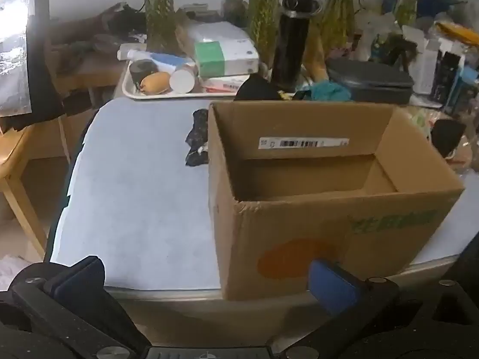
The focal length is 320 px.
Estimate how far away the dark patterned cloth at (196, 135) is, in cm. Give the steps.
True size ≈ 9.2 cm
Opposite edges: (196, 110), (196, 165)
Apparent size = 165 - 110 = 55 px
Distance = focal length · true size / apparent size = 320 · 9.2 / 55 = 53.5 cm
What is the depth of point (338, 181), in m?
0.463
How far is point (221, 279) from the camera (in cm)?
35.9
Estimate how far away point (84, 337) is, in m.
0.064
